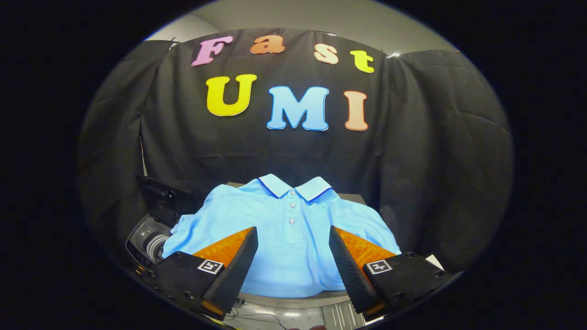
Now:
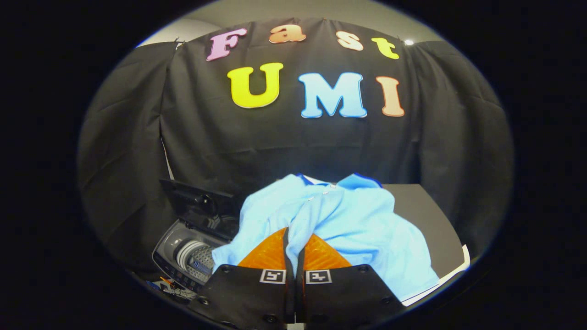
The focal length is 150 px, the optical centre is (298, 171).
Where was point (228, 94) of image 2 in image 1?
[203, 101]
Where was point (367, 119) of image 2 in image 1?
[328, 132]
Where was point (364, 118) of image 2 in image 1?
[325, 132]
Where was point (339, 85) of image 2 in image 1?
[305, 99]
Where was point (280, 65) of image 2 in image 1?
[254, 76]
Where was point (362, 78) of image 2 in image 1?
[329, 92]
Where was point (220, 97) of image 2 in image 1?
[197, 104]
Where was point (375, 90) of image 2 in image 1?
[341, 104]
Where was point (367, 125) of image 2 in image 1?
[328, 138]
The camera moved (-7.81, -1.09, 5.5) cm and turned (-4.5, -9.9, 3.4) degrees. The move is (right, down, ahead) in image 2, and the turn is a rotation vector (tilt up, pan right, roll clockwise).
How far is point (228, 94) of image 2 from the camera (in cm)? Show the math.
Match in image 1: (203, 101)
Lens distortion: too large to triangulate
Estimated depth ≈ 69.3 cm
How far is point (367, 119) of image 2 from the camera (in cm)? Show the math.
Match in image 1: (328, 132)
Lens distortion: too large to triangulate
Estimated depth ≈ 72.3 cm
